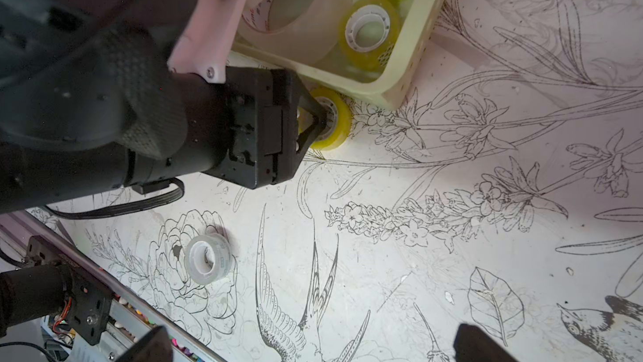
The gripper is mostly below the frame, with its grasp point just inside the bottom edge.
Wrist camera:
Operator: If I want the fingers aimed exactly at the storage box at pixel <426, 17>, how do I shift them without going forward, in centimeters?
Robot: Right by 5.8 cm / up by 8.7 cm.
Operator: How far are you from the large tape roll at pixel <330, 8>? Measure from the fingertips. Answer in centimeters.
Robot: 22.2 cm.
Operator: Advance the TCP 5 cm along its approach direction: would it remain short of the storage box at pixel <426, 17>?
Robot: Yes.
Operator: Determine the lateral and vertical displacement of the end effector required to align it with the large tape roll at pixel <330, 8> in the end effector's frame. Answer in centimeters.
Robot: Right by 1.1 cm / up by 9.3 cm.
